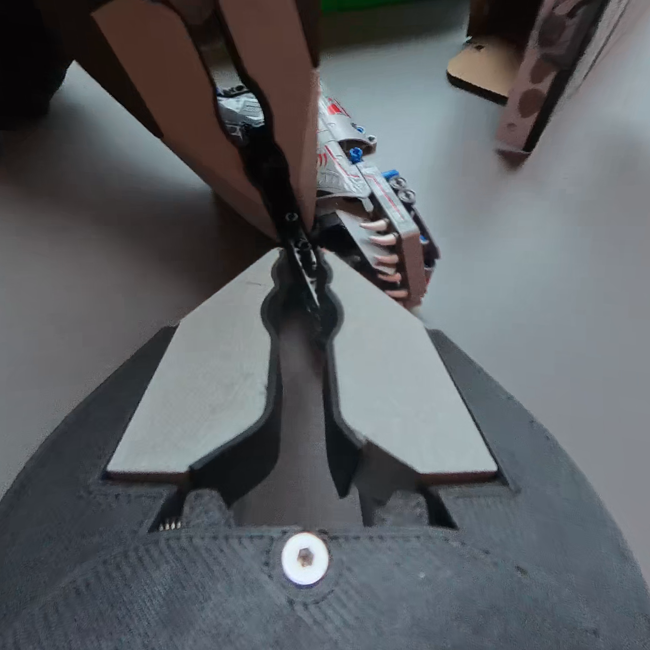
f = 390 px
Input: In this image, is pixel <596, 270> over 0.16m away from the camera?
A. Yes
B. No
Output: A.
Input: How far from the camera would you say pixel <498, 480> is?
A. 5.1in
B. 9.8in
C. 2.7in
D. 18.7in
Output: C.
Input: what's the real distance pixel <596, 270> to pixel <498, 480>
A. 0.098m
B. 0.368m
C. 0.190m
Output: C.
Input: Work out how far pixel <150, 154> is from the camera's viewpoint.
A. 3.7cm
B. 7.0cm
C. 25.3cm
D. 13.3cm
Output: C.
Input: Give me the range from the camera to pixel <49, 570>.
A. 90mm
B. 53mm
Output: B.
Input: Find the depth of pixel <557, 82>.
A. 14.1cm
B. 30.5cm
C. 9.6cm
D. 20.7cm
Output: D.
